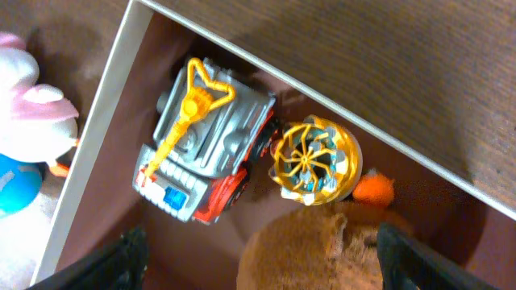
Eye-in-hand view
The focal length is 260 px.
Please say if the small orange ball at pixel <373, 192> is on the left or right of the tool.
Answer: right
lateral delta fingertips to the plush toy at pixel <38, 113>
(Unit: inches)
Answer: left by 6.4
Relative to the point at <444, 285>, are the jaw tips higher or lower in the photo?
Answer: higher
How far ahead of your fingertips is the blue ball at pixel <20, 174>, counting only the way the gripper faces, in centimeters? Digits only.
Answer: 11.3
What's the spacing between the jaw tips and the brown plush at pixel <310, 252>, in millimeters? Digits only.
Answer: 55
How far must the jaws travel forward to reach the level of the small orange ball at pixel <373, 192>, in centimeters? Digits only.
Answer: 5.4
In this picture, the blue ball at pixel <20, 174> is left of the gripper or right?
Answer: left
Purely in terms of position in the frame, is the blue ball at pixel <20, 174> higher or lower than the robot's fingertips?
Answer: higher
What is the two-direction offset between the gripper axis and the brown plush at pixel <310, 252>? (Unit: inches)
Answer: right by 1.1, down by 1.5
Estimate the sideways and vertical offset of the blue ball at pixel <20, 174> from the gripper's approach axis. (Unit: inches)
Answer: left by 7.8, down by 1.7
